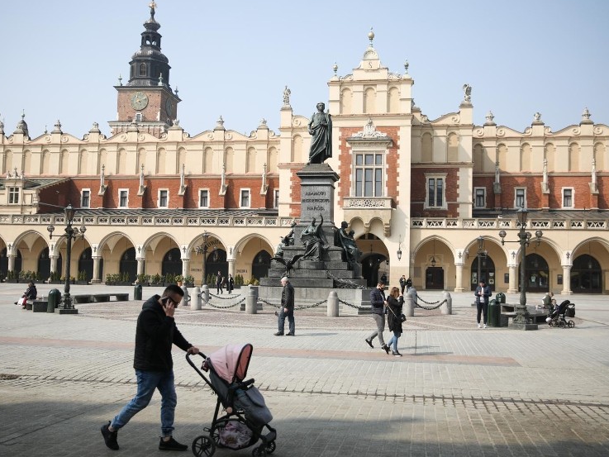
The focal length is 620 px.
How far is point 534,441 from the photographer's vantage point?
262 inches

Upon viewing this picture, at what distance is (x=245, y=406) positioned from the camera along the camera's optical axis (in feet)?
19.3

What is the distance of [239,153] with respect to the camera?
2225 inches

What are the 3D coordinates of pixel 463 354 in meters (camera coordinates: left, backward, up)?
(-3.36, -13.01, -2.66)

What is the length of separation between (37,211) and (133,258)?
923cm

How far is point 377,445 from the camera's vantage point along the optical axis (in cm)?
643

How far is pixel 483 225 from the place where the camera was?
1780 inches

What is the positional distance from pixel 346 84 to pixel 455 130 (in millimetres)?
9636

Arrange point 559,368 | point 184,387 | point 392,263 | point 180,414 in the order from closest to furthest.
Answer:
point 180,414 → point 184,387 → point 559,368 → point 392,263

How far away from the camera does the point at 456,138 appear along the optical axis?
49.5 meters

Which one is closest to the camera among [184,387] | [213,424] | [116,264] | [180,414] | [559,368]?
[213,424]

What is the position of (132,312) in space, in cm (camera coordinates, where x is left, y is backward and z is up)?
(613, -2192, -300)

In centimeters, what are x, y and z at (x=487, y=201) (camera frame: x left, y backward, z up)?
(-1545, -5176, 230)

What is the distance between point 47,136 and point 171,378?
59237 mm

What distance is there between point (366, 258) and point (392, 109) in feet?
39.2

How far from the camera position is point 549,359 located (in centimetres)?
1247

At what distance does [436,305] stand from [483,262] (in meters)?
20.4

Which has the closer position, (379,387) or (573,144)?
(379,387)

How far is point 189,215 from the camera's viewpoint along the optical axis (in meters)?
52.5

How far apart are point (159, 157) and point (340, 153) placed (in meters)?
19.6

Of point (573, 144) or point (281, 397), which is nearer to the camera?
point (281, 397)

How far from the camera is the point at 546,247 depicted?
46.8 metres

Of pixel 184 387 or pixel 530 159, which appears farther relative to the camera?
pixel 530 159
